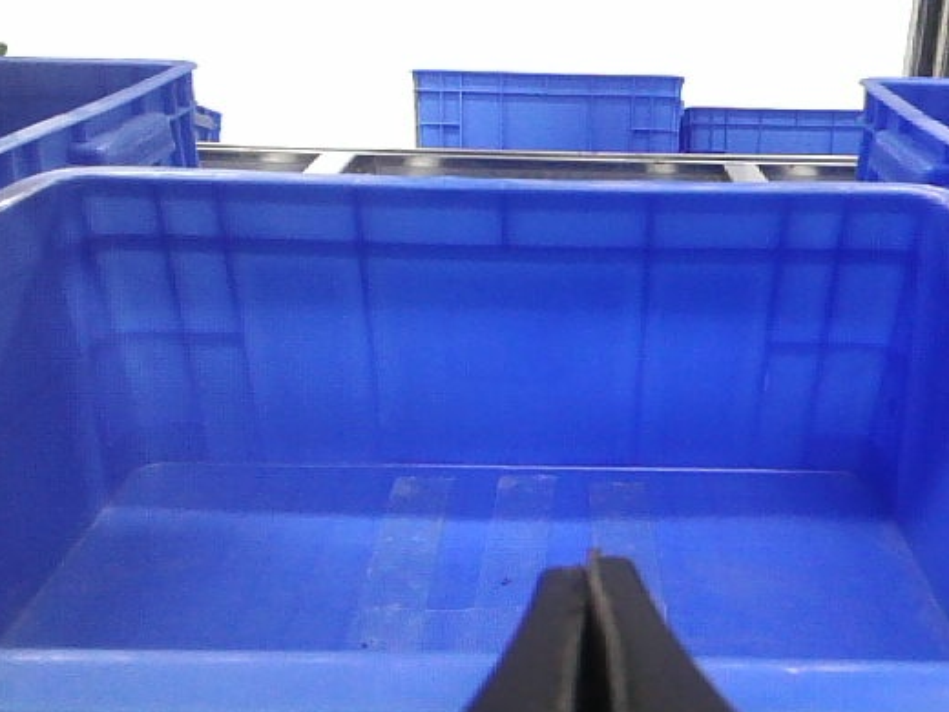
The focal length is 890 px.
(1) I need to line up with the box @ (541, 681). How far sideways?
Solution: 0.5 cm left
